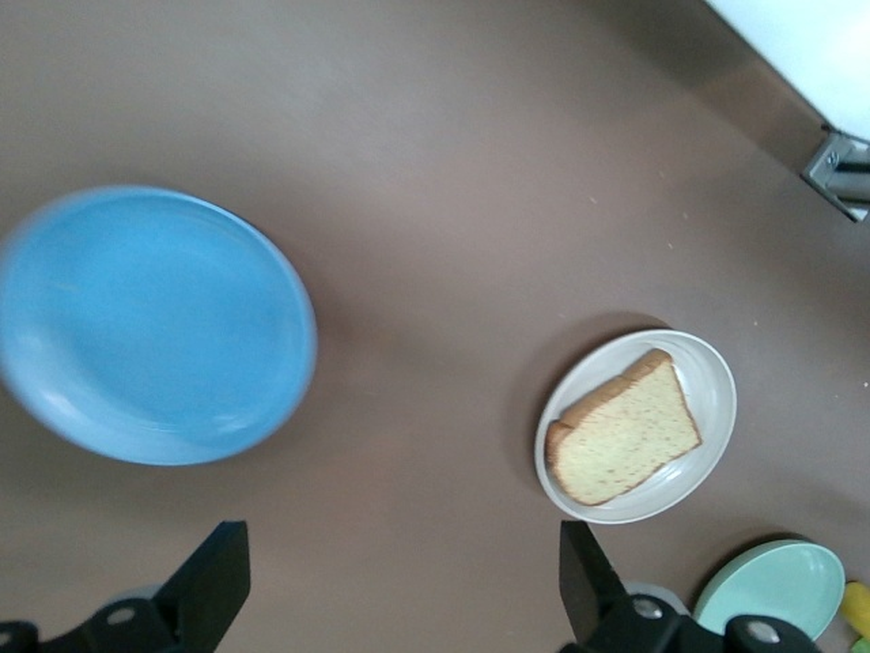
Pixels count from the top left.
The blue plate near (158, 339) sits 29.4 cm from the gripper's fingertips.
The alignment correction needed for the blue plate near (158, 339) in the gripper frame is 19.3 cm to the left and 3.8 cm up.
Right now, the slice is 36.8 cm from the gripper tips.
